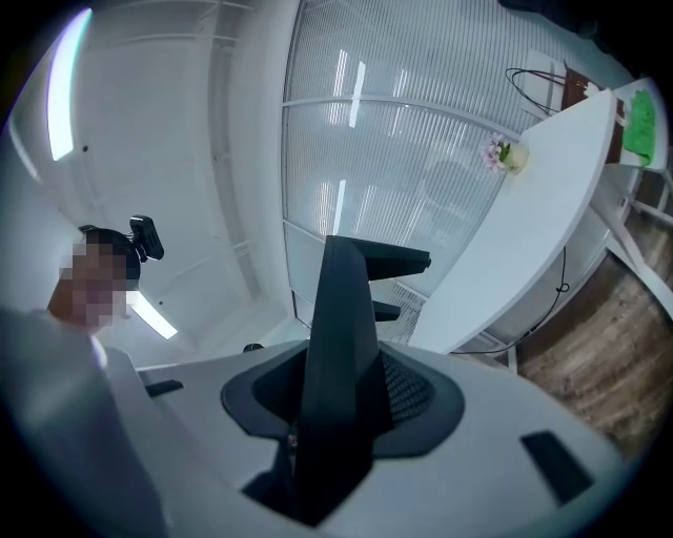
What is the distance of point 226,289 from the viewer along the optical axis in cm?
244.7

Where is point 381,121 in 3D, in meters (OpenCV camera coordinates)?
(0.229, -0.785, 0.678)

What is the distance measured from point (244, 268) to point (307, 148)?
2.320 meters

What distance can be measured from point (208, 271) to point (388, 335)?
2621 millimetres

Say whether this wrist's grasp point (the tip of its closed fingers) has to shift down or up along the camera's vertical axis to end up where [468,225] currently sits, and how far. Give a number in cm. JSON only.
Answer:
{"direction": "up", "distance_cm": 26.2}

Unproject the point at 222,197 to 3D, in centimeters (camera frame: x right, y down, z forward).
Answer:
(-158.8, -93.0, 178.7)

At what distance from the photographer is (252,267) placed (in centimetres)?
271.7

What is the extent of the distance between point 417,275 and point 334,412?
107.0 cm

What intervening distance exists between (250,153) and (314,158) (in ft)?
3.009

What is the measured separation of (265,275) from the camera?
8.400ft

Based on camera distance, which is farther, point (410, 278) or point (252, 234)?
point (252, 234)

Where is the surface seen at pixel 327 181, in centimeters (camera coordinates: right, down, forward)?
(-8.3, -60.7, 106.9)

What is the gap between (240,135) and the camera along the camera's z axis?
4.302 ft

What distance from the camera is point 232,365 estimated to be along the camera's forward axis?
6.3 centimetres

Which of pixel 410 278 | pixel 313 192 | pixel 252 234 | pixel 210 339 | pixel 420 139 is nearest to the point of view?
pixel 420 139

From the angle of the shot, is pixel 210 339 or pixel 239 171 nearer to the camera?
pixel 239 171

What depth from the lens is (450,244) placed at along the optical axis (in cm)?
78.6

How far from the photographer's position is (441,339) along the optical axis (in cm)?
46.2

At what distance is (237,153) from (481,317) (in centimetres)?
247.7

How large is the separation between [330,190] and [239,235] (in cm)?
193.0

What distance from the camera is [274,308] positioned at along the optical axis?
9.619ft

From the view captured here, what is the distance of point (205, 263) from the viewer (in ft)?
6.411

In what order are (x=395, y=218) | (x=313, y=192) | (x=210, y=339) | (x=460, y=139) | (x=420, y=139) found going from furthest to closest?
(x=210, y=339) → (x=313, y=192) → (x=395, y=218) → (x=420, y=139) → (x=460, y=139)

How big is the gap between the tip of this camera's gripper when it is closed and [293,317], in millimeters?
2882

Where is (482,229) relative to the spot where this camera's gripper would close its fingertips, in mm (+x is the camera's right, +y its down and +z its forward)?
(697, -225, 500)

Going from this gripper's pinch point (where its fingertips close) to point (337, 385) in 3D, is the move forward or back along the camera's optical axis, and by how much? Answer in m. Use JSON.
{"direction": "back", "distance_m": 0.030}
